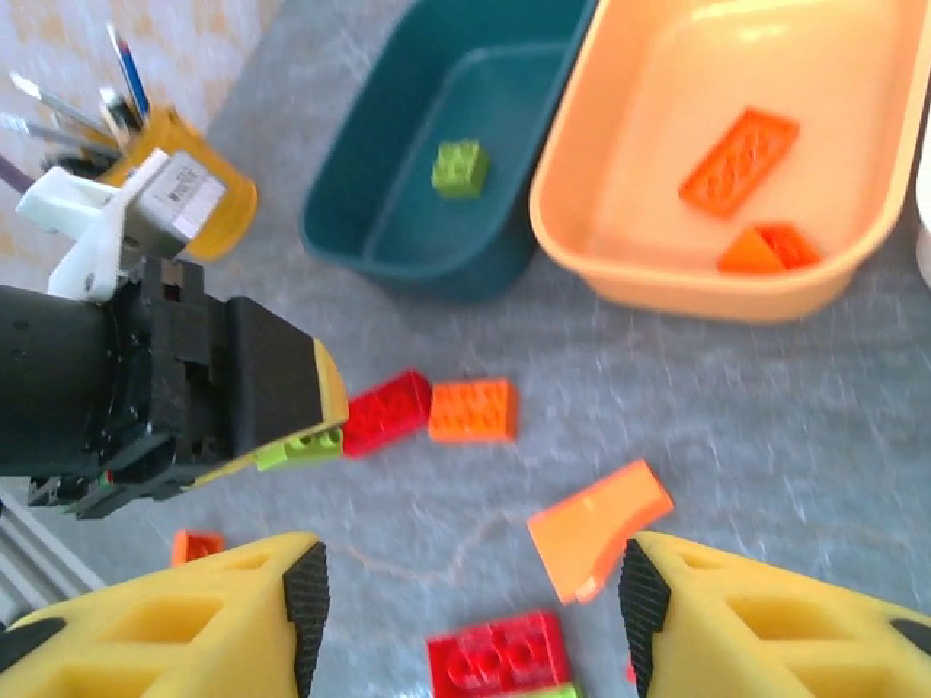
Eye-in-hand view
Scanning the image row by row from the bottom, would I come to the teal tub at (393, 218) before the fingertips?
no
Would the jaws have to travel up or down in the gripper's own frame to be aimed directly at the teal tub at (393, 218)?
down
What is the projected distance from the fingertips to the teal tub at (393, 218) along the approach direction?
14.5 inches
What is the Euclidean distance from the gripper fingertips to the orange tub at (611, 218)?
11.5 inches
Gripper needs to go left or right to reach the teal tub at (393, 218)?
left
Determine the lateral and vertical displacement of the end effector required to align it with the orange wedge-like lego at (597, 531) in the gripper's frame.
right 2.2 inches, down 4.6 inches
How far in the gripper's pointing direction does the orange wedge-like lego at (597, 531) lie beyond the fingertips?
4.9 inches
